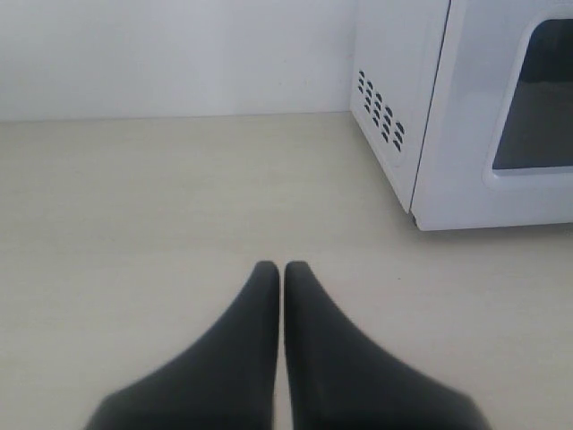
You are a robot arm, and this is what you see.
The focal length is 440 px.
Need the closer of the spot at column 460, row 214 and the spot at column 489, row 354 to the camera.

The spot at column 489, row 354.

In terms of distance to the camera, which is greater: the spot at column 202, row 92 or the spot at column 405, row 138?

The spot at column 202, row 92.

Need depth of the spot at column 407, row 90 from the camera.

Approx. 0.408 m.

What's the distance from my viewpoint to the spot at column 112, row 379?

Approx. 0.304 m.

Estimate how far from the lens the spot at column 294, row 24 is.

Approx. 0.591 m.

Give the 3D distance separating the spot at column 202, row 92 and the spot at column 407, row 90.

Approx. 0.332 m.

